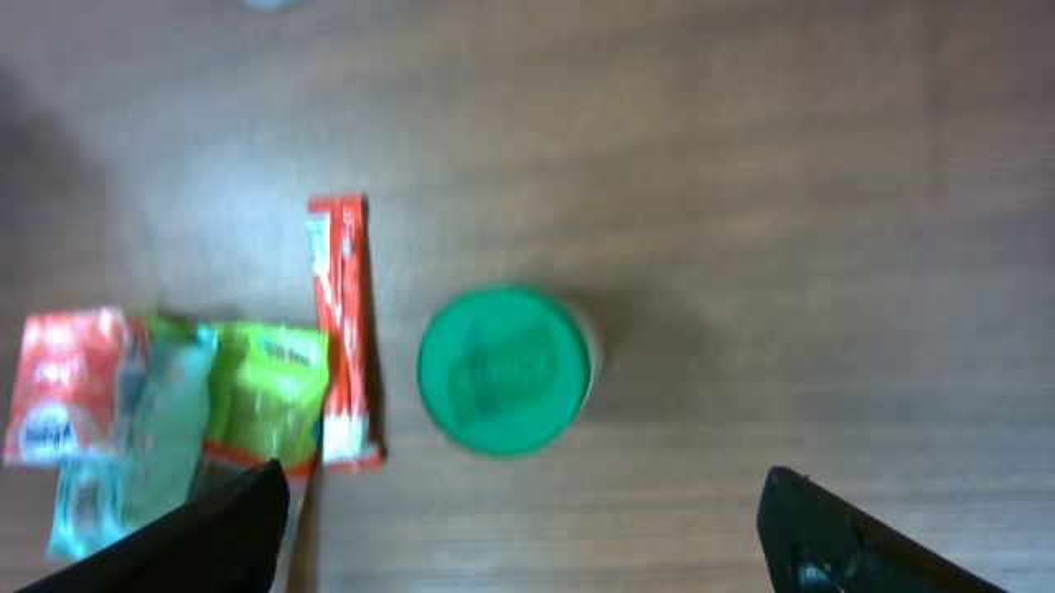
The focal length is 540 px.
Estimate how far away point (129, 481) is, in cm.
27.3
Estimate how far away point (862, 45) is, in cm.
24.8
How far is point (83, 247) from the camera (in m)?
0.35
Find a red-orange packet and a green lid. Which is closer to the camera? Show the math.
Red-orange packet: at (350, 450), depth ≈ 29.4 cm
Green lid: at (503, 356), depth ≈ 19.7 cm
Comparison: 19.7 < 29.4
Answer: green lid
